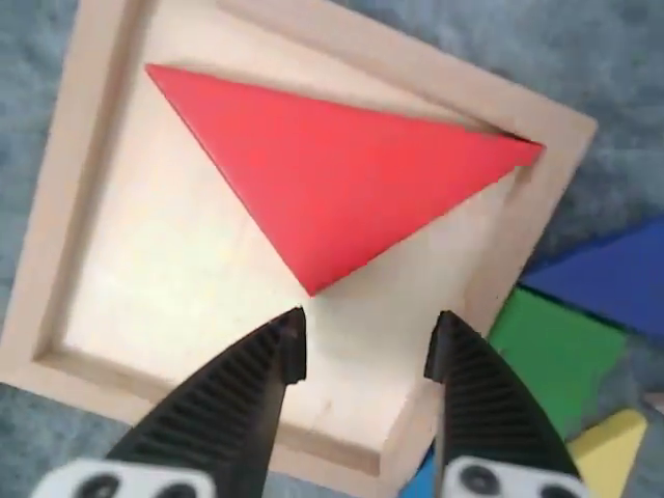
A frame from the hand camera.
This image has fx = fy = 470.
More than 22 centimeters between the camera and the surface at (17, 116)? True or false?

False

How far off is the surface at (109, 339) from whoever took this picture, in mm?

Maybe 138 millimeters.

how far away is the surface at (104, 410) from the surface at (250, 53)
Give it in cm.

About 10.7 centimeters, straight-line.

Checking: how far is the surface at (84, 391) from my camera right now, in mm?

Maybe 135 millimeters.

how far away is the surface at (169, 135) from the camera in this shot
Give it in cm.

The surface at (169, 135) sits about 12.4 centimeters away.

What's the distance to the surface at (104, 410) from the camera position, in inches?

Maybe 5.3 inches.

